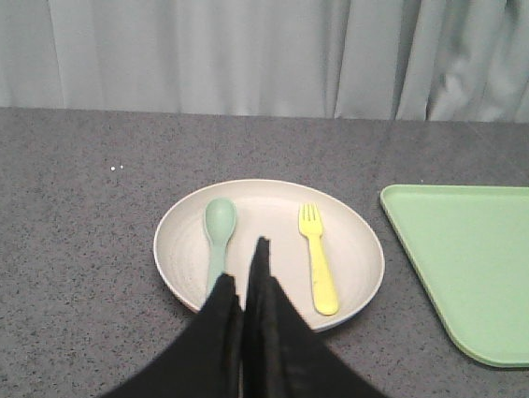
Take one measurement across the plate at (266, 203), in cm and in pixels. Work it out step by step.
Actual size ≈ 22.4 cm
Edges: (155, 232), (383, 269)
Size in pixels = √((383 − 155)² + (269 − 232)²) = 231 px
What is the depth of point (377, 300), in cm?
44.3
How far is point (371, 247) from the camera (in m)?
0.468
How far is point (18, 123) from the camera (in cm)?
68.8
